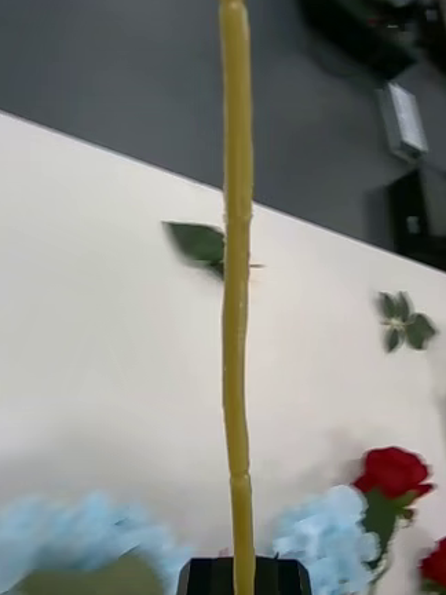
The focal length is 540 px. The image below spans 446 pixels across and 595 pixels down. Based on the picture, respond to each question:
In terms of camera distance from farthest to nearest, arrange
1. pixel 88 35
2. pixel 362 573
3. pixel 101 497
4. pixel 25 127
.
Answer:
pixel 88 35 → pixel 25 127 → pixel 362 573 → pixel 101 497

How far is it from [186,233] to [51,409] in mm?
240

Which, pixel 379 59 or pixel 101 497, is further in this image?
pixel 379 59

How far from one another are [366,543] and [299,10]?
2.66m

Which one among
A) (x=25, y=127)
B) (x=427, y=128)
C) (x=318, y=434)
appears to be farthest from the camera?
(x=427, y=128)

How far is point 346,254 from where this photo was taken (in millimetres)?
784

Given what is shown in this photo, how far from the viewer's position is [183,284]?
57.6 centimetres

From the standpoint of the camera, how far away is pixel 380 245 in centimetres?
234.0

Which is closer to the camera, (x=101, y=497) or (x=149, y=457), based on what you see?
(x=101, y=497)

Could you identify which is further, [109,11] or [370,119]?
[370,119]

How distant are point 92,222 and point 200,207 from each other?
14.5 centimetres

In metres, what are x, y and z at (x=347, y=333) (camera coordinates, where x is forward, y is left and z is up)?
(0.721, -0.168, -0.049)

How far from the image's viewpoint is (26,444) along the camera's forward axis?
422mm

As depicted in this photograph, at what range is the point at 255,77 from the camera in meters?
2.17

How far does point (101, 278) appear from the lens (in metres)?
0.52

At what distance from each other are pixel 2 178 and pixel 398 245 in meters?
2.17

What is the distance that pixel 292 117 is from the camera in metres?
2.24

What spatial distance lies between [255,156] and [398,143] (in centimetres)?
106.7

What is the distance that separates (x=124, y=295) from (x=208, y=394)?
0.13 metres

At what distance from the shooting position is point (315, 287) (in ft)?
2.34

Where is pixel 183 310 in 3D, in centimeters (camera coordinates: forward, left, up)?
(56.4, 4.0, -1.4)

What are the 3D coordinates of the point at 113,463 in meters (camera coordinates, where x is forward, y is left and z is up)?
(0.460, 0.092, -0.141)

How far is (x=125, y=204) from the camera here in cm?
56.4
